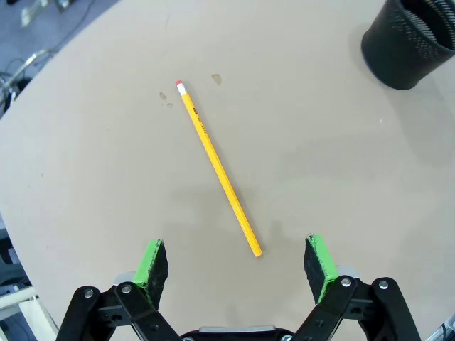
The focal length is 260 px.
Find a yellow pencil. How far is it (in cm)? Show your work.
Position in the image: (217, 166)
Edges: (177, 80), (259, 255)
Apparent span = sqrt((259 - 177)^2 + (255 - 80)^2) = 193 px
Real span ≈ 18.9 cm
Depth = focal length * real span / apparent span = 260 * 18.9 / 193 = 25.5 cm
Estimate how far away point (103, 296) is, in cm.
9.1
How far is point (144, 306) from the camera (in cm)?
8.3
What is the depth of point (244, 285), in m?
0.23
